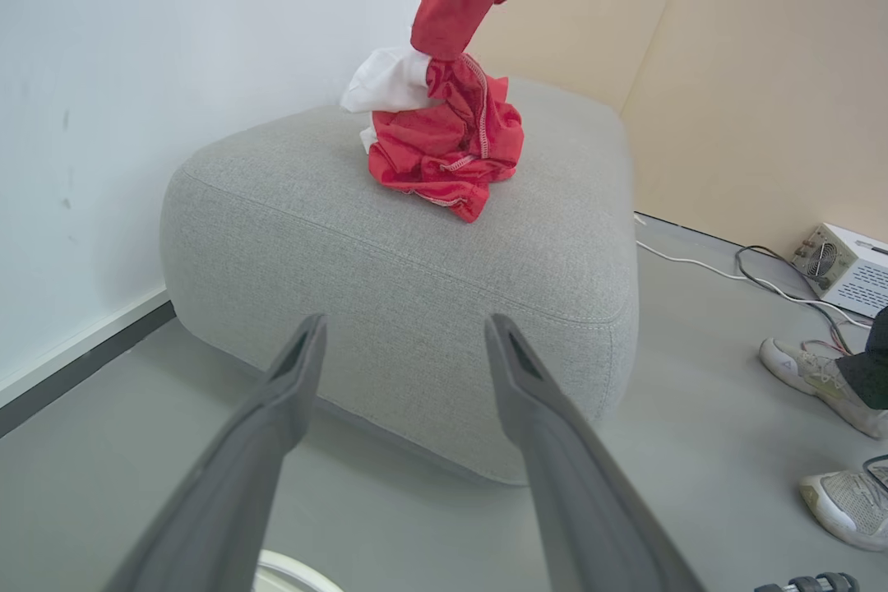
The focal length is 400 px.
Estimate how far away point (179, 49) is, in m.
0.520
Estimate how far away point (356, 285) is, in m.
0.398
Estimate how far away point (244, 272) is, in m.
0.435
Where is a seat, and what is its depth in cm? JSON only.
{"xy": [410, 270], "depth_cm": 38.3}
